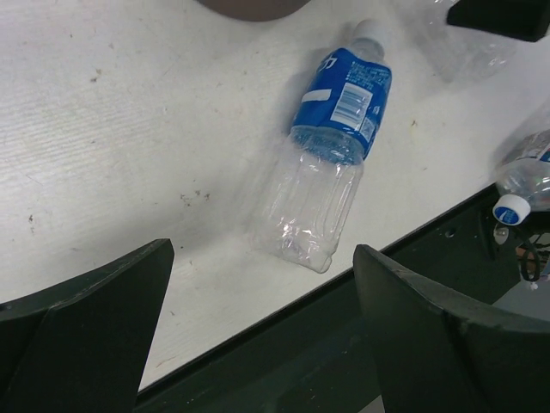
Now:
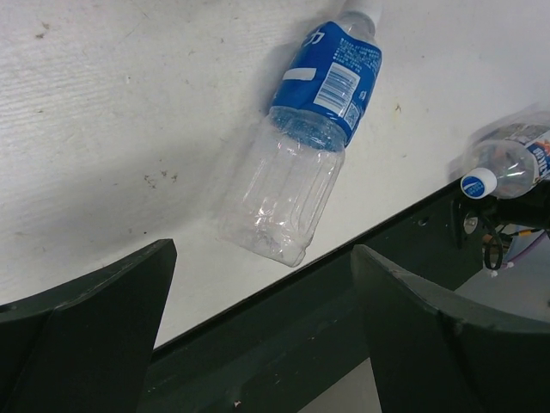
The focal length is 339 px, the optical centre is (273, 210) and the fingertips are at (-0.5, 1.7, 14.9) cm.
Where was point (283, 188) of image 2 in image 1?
[306, 199]
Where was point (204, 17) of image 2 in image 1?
[228, 54]
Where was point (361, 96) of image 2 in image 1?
[374, 111]
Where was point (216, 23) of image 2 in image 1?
[240, 58]
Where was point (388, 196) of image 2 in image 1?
[412, 208]
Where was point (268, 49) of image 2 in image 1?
[287, 77]
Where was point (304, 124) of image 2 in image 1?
[323, 139]
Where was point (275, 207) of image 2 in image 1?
[301, 215]
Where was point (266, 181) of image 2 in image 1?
[291, 194]
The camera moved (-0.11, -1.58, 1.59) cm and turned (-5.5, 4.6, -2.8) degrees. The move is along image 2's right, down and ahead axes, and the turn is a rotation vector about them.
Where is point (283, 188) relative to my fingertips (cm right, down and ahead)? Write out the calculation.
Match in image 1: (306, 199)
Lens distortion: small
Corrected for the turn = (306, 199) rotated by (5.5, -4.6, 2.8) degrees = (280, 167)
Disparity in y = 167 - 188 = -21 px
Pixels from centre = 167 - 210 = -43 px
Depth = (focal length * move down - pixels from centre * move ahead) / disparity = (339 * (-1.58) - (-43) * 1.59) / (-21) = (-535.62 - (-68.37)) / (-21) = -467.25 / (-21) = 22.2 cm
Right of the camera = (x - centre x) * depth / focal length = (283 - 273) * 22.2 / 339 = 0.7 cm
Down from the camera = (y - centre y) * depth / focal length = (188 - 210) * 22.2 / 339 = -1.4 cm
Offset = (right, down, depth) - fingertips = (0.7, -1.4, 22.2) - (-0.5, 1.7, 14.9) = (1.2, -3.1, 7.3) cm
Would closing now pinch that exact spot? no
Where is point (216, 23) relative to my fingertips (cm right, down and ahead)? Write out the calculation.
Match in image 1: (240, 58)
Lens distortion: small
Corrected for the turn = (240, 58) rotated by (5.5, -4.6, 2.8) degrees = (219, 13)
Disparity in y = 13 - 23 = -10 px
Pixels from centre = 13 - 210 = -197 px
Depth = (focal length * move down - pixels from centre * move ahead) / disparity = (339 * (-1.58) - (-197) * 1.59) / (-10) = (-535.62 - (-313.23)) / (-10) = -222.39 / (-10) = 22.2 cm
Right of the camera = (x - centre x) * depth / focal length = (216 - 273) * 22.2 / 339 = -3.7 cm
Down from the camera = (y - centre y) * depth / focal length = (23 - 210) * 22.2 / 339 = -12.2 cm
Offset = (right, down, depth) - fingertips = (-3.7, -12.2, 22.2) - (-0.5, 1.7, 14.9) = (-3.2, -13.9, 7.3) cm
Would closing now pinch that exact spot? no
